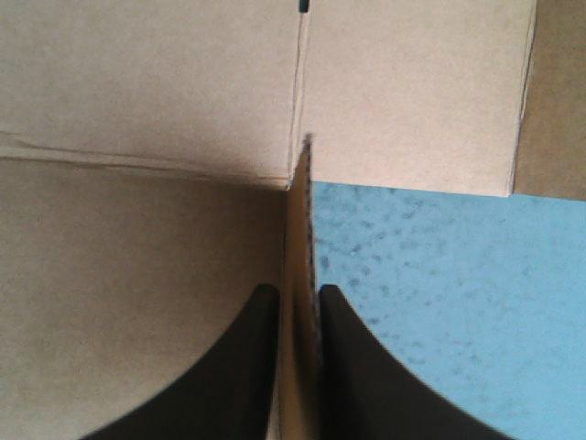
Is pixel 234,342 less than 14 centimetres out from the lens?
Yes.
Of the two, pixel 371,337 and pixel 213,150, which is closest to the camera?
Pixel 371,337.
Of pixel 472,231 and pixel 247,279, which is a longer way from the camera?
Pixel 472,231.
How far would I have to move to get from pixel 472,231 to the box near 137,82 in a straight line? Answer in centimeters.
Around 15.5 centimetres.
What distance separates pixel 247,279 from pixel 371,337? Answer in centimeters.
Around 8.8 centimetres.
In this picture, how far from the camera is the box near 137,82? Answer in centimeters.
Around 15.5 centimetres.
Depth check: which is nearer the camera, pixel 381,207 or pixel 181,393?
Pixel 181,393.
